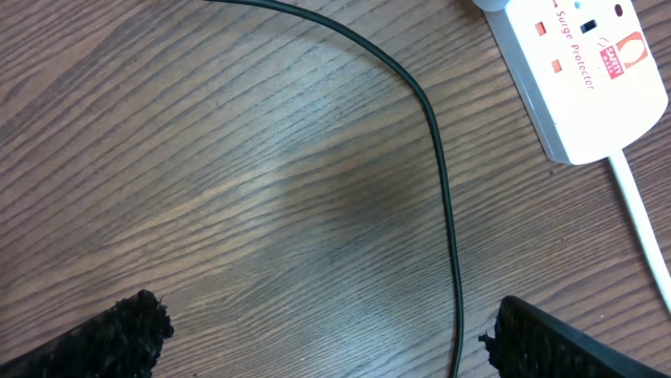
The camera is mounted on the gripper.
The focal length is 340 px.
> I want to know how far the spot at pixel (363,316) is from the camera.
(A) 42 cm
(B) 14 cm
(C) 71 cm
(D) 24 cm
D
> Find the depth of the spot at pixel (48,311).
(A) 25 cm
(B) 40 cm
A
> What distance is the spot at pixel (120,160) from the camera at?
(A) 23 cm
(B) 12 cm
A
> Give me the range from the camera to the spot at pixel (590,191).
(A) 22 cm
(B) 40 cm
A
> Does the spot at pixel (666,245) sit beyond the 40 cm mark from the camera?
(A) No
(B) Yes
A
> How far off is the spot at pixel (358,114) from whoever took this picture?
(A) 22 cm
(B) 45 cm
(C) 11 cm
A
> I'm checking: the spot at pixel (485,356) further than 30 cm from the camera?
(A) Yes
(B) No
B
